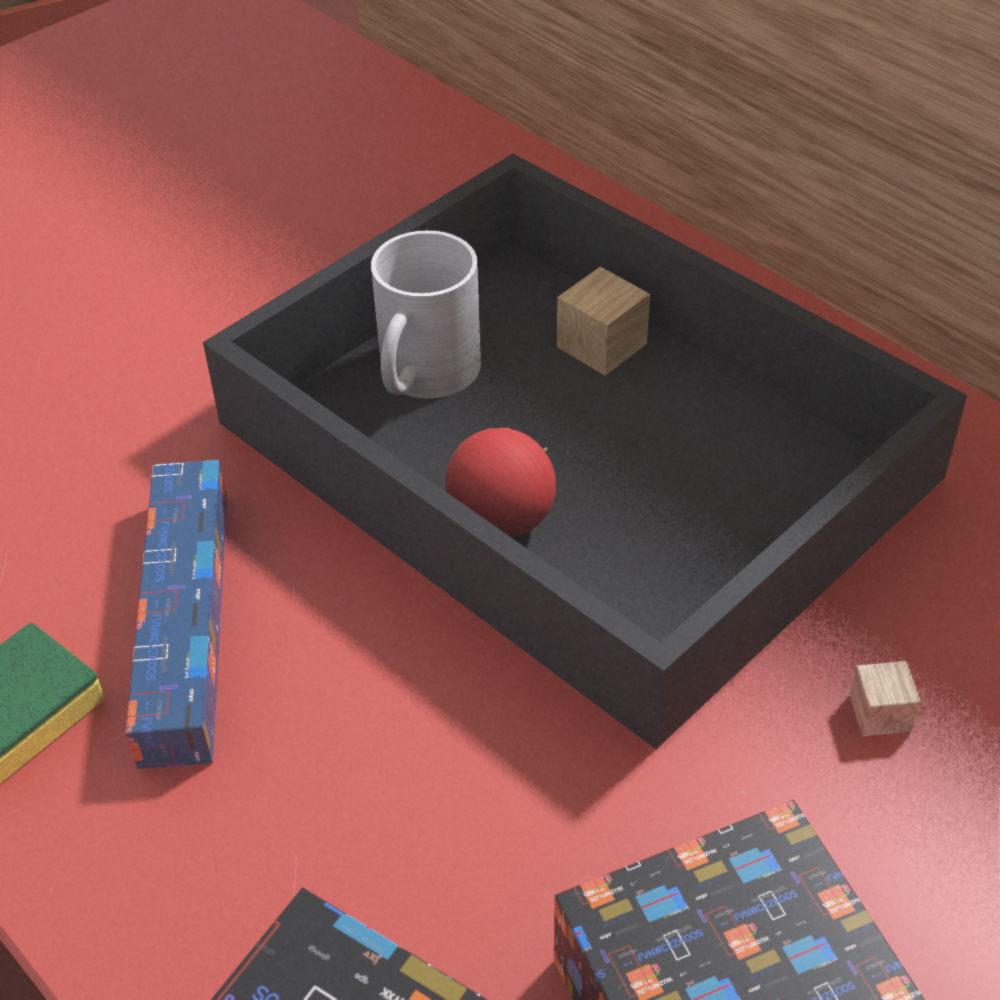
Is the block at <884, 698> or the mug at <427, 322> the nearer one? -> The block.
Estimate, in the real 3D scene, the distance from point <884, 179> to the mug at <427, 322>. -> Around 47.0 centimeters.
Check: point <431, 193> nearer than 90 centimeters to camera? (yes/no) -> No.
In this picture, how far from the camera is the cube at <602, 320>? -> Around 107.3 centimeters.
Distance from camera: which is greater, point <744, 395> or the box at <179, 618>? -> Point <744, 395>.
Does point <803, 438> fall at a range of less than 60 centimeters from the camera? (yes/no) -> No.
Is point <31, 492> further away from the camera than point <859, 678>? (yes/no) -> Yes.
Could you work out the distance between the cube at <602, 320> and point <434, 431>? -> Around 14.1 centimeters.
